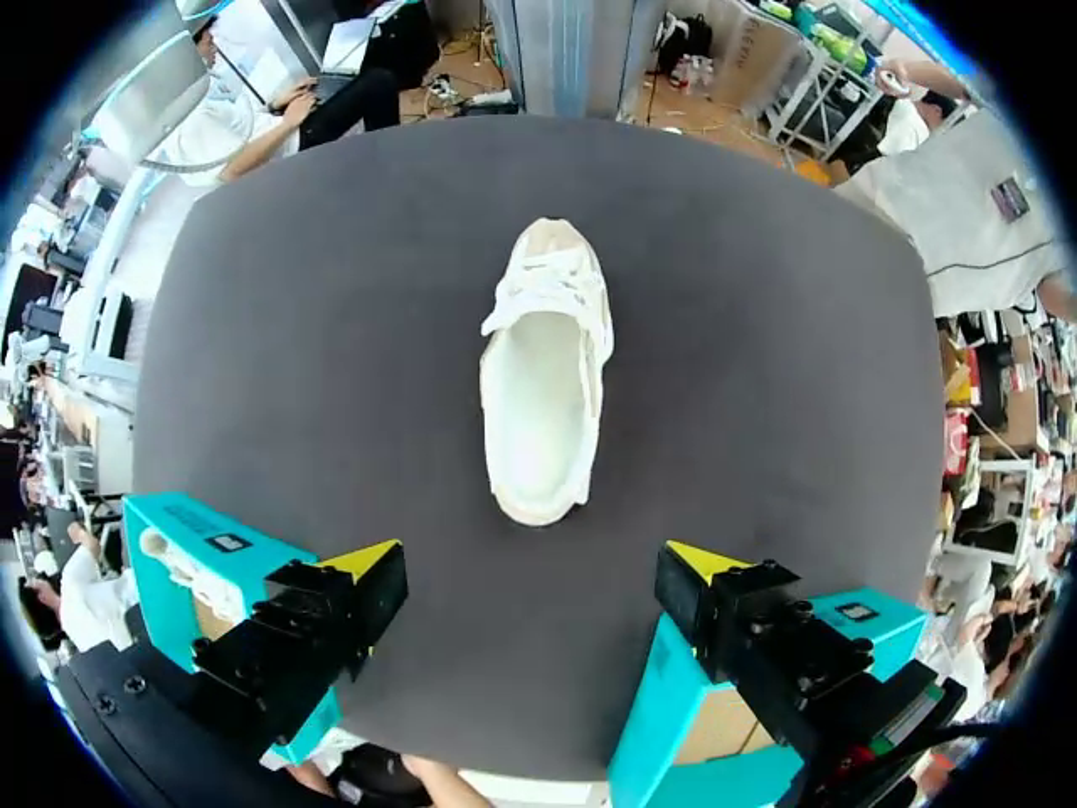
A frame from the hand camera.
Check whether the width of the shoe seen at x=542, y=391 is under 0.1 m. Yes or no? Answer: yes
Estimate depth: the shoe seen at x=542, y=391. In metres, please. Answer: It's roughly 0.263 m from the lens.
